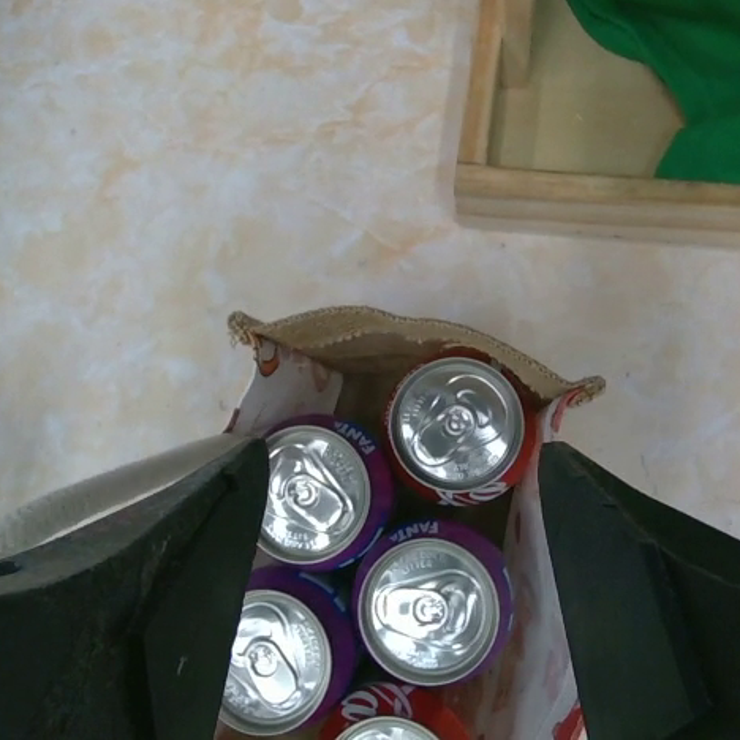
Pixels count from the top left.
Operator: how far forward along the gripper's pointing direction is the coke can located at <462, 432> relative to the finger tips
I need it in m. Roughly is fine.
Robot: 0.06
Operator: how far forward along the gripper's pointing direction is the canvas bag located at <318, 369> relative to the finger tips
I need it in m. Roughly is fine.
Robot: 0.11
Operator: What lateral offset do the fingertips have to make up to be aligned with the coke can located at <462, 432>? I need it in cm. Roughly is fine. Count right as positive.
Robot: +2
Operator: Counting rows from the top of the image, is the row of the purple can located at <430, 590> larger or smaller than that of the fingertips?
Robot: larger
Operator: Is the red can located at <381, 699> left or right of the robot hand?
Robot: left
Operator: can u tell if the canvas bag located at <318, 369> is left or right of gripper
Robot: left
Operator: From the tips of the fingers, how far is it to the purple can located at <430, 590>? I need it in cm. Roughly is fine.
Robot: 11
